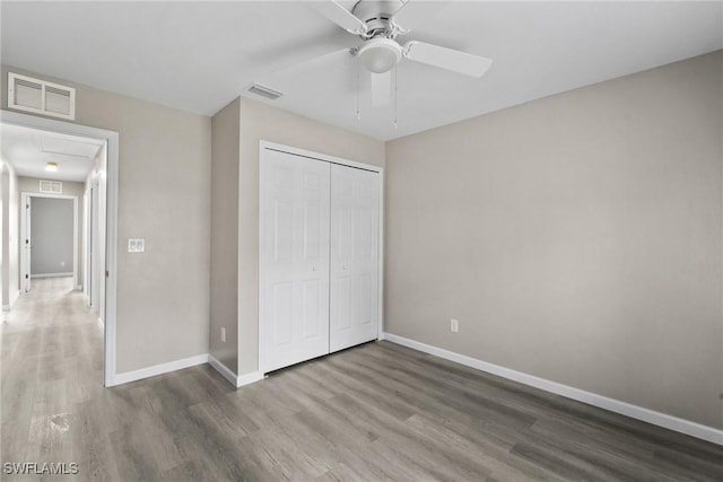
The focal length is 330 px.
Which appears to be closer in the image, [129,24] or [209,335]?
[129,24]

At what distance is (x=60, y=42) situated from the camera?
2.06 metres

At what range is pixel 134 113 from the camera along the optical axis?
2.88 m

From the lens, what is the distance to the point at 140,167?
2922mm

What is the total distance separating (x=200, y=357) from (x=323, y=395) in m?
1.42

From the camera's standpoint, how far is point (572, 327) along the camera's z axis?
8.72ft

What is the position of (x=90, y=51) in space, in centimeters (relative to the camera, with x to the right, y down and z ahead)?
(-176, -123, 216)

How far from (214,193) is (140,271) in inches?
37.4

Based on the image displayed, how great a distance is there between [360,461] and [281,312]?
157 cm

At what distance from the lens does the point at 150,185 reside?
2.98 metres

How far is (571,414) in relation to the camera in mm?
2400

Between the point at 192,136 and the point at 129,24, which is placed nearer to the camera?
the point at 129,24

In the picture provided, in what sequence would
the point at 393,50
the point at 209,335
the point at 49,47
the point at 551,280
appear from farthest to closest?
the point at 209,335 > the point at 551,280 > the point at 49,47 > the point at 393,50

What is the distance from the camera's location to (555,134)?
108 inches

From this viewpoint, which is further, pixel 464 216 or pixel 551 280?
pixel 464 216

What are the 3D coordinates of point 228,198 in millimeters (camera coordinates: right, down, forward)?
(-1198, -387, 2992)

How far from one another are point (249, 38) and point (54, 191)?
7814mm

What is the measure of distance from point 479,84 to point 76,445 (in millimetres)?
3640

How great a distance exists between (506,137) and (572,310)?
1.60 meters

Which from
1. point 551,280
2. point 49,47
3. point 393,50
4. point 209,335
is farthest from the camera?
point 209,335

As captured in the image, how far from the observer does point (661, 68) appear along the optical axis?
2277mm

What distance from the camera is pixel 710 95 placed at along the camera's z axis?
83.3 inches

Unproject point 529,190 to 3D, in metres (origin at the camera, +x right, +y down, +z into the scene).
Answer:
(1.47, -0.44, 2.90)
